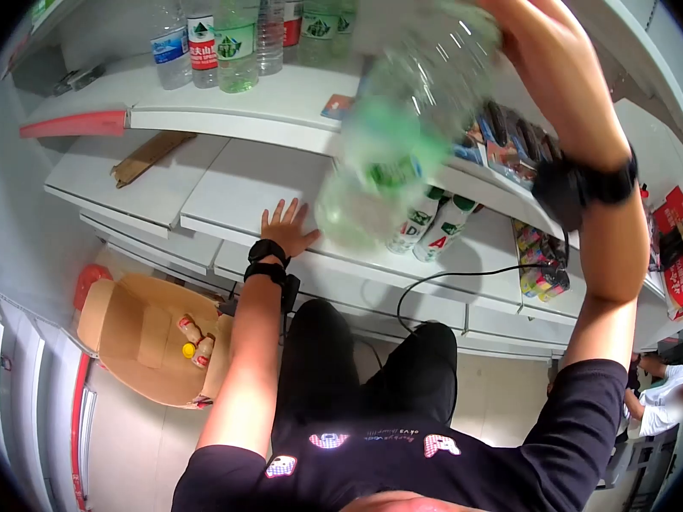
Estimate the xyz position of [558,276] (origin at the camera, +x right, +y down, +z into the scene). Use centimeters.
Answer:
(55.8, 5.8, 50.2)

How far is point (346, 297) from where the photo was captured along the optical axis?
81.6cm

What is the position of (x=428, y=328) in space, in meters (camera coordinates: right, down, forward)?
(0.283, 0.236, 0.798)

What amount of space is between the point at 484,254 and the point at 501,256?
0.208 feet

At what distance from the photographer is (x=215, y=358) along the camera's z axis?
0.46 m

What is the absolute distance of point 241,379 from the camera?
10.87 inches

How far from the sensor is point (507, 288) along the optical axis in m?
0.56

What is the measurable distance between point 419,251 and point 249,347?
40.0 cm

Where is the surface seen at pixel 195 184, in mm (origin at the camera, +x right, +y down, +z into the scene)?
(-378, -183, 583)

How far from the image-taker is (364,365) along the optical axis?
5.622ft

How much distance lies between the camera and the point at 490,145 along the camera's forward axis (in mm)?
319

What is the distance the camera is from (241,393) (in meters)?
0.27

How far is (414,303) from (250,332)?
0.60m

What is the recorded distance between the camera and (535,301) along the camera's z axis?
1.863 ft

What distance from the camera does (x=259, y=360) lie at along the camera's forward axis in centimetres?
30.3
